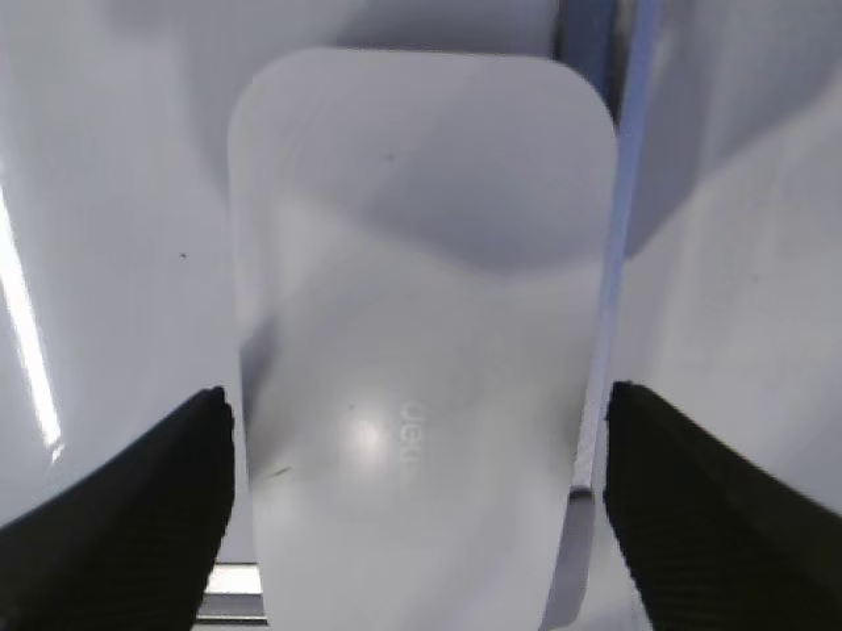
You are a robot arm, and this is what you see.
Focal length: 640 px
[request] how far should the hand go to the side and up or down to be in front of the eraser
In centimetres, please. Format: JSON Positive means right and down.
[reply] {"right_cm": 0.1, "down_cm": -2.2}
